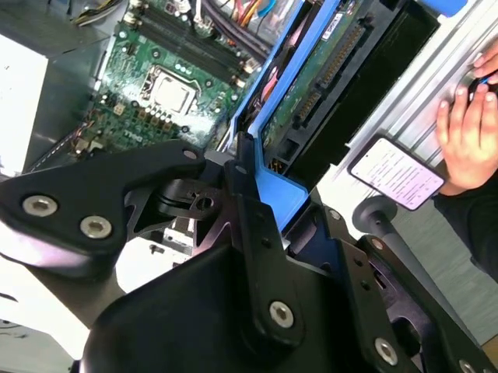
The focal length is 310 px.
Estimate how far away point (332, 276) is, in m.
0.094
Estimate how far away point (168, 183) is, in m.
0.103
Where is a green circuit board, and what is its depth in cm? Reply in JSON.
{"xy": [296, 96], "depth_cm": 13.6}
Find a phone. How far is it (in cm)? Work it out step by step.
Pixel: (384, 166)
Opposite edges: (383, 194), (409, 155)
Size in pixels = sqrt((409 - 383)^2 + (194 - 155)^2) = 47 px
Real size: about 7.6 cm
Depth = focal length * real size / size in pixels = 310 * 7.6 / 47 = 50.1 cm
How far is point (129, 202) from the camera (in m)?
0.093
